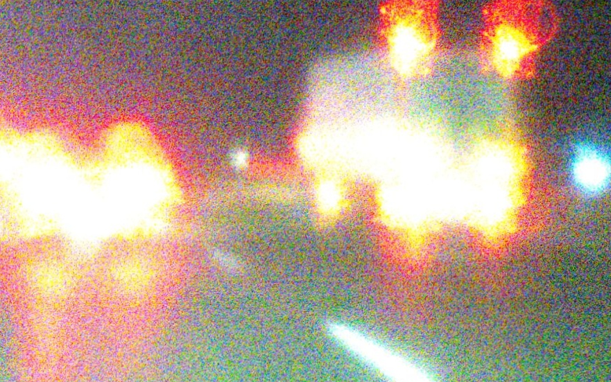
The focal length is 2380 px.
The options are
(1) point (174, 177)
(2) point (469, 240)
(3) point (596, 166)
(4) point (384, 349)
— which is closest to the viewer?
(4) point (384, 349)

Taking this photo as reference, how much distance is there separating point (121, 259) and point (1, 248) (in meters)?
1.76

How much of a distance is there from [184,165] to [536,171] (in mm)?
17250

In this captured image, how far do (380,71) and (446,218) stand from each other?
3.39 m

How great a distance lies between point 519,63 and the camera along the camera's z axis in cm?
5024

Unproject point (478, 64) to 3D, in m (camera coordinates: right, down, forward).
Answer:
(3.63, -2.64, 50.08)

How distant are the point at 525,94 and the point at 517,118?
0.51 metres

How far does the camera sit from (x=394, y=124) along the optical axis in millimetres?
49979

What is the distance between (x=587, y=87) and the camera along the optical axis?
50269 millimetres

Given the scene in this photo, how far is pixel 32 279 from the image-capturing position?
34.2 m

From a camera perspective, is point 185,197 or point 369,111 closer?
point 185,197

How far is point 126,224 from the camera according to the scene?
34.2m

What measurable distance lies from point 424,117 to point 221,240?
16142 mm

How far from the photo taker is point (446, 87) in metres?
50.0

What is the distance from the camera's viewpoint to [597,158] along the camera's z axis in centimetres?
6206

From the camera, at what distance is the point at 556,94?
5032 centimetres

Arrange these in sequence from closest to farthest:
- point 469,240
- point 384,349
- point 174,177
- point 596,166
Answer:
point 384,349 → point 174,177 → point 469,240 → point 596,166

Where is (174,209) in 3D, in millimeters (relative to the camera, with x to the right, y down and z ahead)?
(-1908, 257, 34503)

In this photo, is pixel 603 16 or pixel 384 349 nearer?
pixel 384 349

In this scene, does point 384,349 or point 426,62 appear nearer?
point 384,349

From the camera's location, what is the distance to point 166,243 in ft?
113

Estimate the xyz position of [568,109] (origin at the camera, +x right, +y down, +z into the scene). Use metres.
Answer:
(5.52, -1.69, 50.33)

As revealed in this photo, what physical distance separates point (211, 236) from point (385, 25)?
16.3 m
